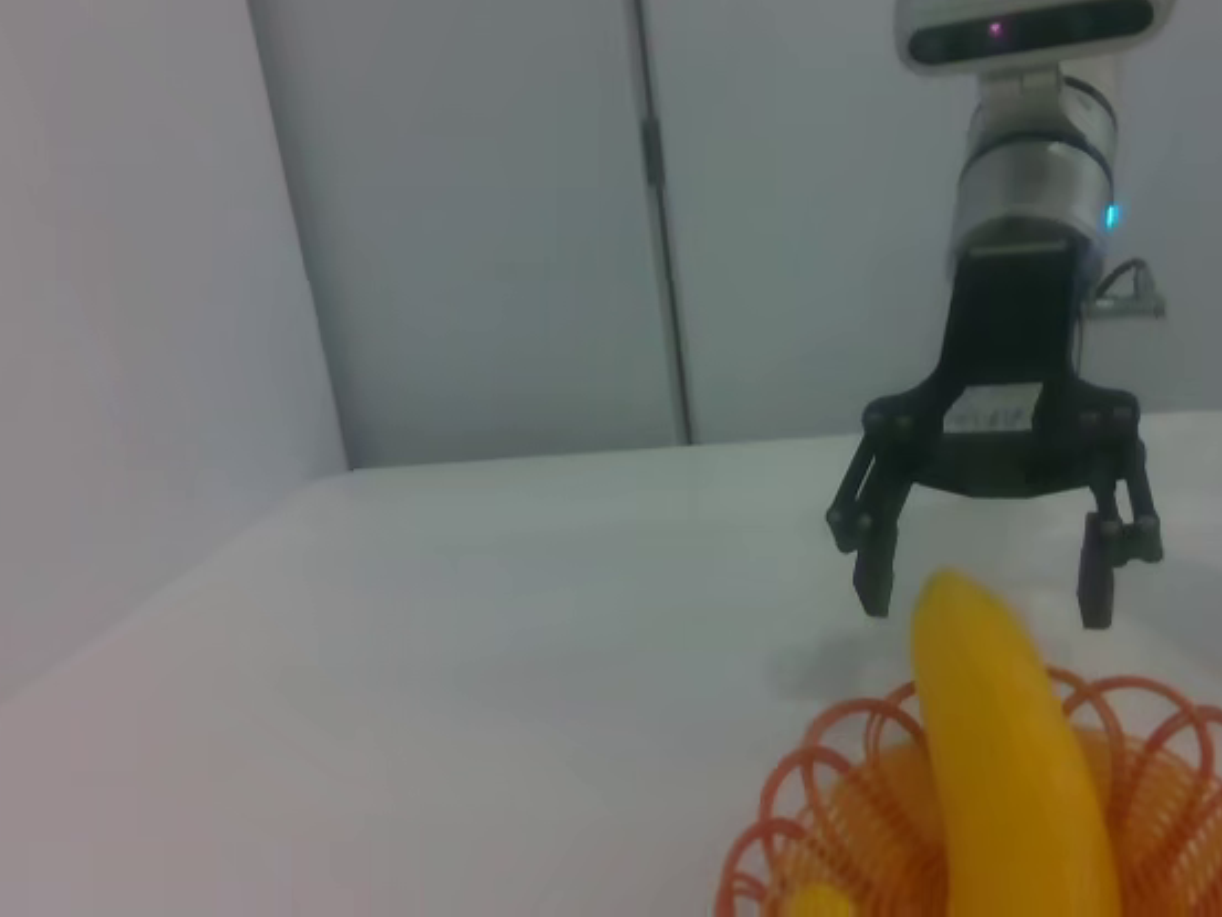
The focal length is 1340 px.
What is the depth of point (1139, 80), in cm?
85.1
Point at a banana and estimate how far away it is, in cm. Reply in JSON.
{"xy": [1010, 772], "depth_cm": 33.7}
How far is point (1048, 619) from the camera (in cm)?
54.6
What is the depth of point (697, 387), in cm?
88.0
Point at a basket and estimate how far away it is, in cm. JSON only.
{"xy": [1189, 829], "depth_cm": 34.9}
